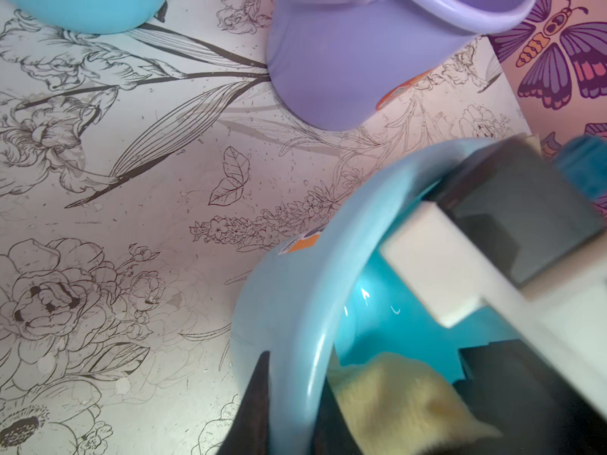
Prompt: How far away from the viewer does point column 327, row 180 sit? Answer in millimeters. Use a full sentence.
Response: The camera is separated from point column 327, row 180 by 312 mm.

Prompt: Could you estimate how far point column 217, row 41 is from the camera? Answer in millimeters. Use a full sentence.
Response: In camera coordinates, point column 217, row 41 has a depth of 290 mm.

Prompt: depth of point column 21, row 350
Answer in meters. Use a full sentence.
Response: Point column 21, row 350 has a depth from the camera of 0.183 m.

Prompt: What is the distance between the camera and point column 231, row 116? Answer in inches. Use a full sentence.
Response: In camera coordinates, point column 231, row 116 has a depth of 11.0 in.

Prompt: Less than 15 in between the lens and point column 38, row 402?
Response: yes

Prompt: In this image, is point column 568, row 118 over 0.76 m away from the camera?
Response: no

